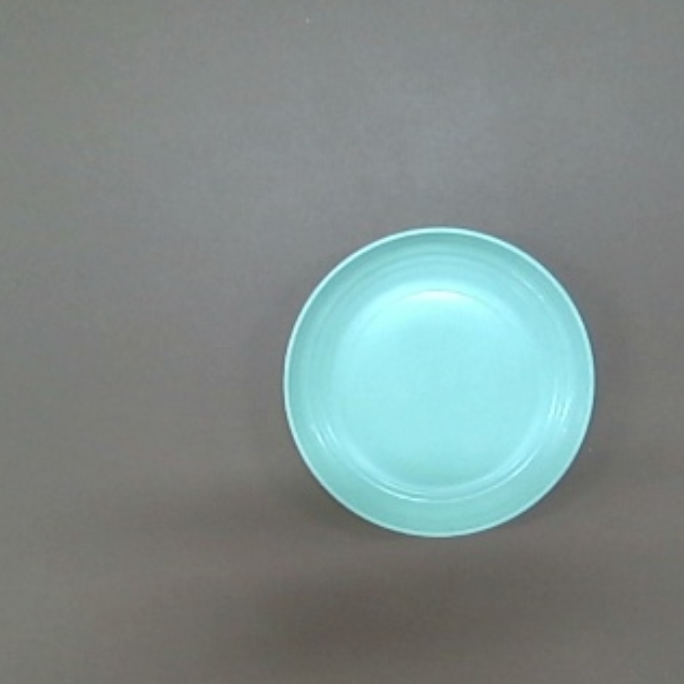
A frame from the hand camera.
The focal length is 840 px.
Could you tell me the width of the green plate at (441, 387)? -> roughly 19.5 cm
